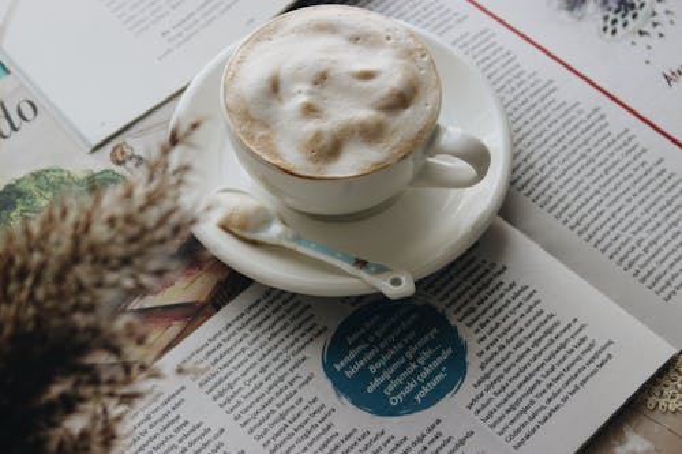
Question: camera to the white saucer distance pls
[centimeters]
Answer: It's about 50.6 cm away.

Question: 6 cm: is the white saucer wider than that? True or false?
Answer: True.

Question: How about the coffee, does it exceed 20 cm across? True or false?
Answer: False.

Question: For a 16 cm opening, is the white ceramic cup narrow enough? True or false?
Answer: True.

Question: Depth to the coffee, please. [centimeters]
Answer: Maybe 47.5 cm.

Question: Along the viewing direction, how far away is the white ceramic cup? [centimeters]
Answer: 46.8 cm, roughly.

